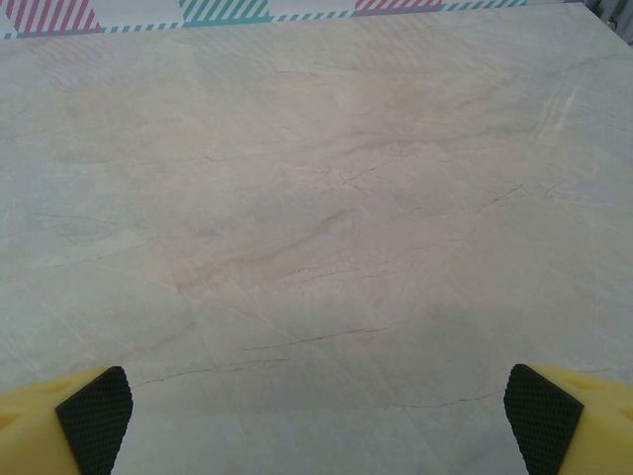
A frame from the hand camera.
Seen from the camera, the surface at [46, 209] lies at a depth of 8.9 in.
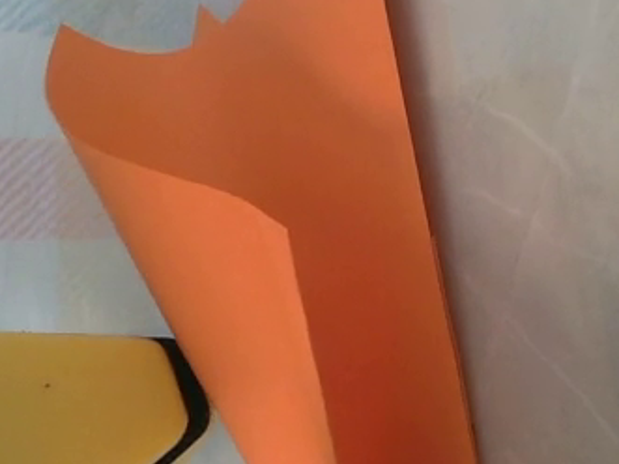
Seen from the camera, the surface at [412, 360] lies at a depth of 3.4 in.
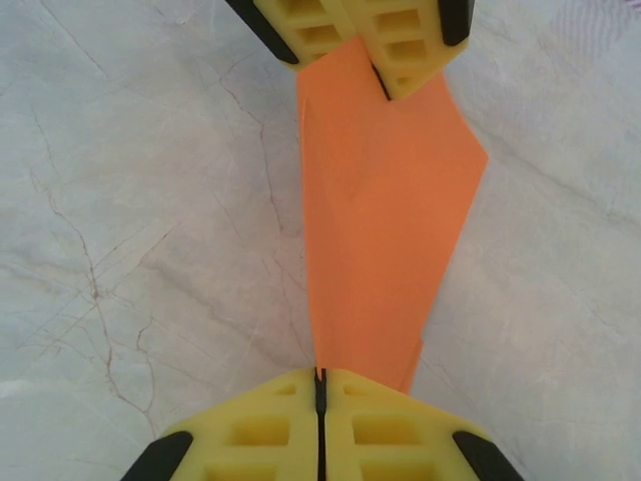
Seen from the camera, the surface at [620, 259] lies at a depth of 7.7 in.
